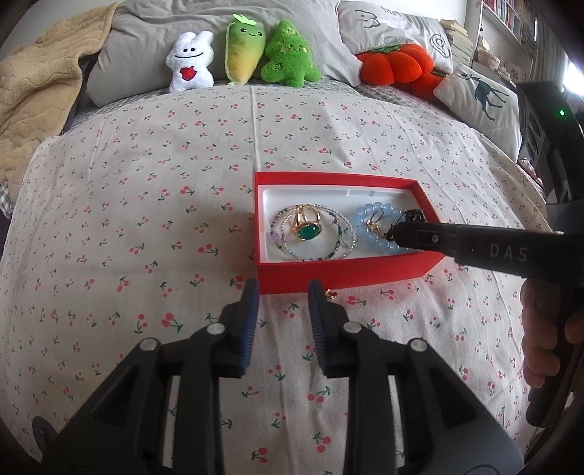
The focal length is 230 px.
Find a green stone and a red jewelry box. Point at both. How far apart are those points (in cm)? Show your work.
Green stone: pixel (309, 231), depth: about 17.2 cm
Red jewelry box: pixel (284, 276), depth: about 15.8 cm
Gap across the image: about 3.7 cm
Depth gap = 17.2 - 15.8 = 1.4 cm
Total distance = sqrt(gap across the image^2 + depth gap^2) = sqrt(3.7^2 + 1.4^2) = 4.0 cm
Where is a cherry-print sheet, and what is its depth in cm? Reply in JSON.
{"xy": [130, 236], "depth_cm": 20.0}
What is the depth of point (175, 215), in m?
0.223
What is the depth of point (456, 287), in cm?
19.0
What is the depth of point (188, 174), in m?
0.257
